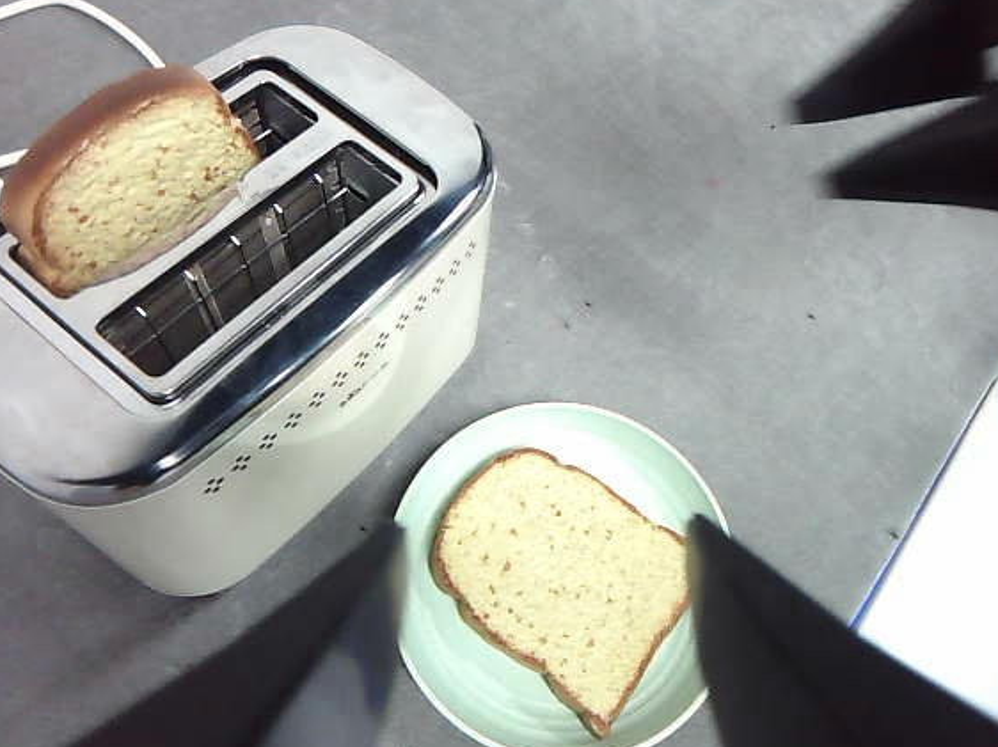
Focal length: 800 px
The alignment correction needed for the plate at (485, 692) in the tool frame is 3 centimetres left and 25 centimetres down.
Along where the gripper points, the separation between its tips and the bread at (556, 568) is 26 centimetres.
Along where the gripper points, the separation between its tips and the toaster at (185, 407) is 17 centimetres.
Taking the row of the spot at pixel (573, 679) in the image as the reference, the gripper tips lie above it.
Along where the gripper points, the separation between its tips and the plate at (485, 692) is 23 centimetres.
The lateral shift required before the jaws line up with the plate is 3 centimetres left.
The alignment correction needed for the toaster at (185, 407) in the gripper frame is 14 centimetres left and 6 centimetres down.
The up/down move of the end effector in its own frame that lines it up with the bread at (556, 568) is 20 centimetres down.
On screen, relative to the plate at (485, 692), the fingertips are higher.
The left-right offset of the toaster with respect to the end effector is 14 centimetres left.
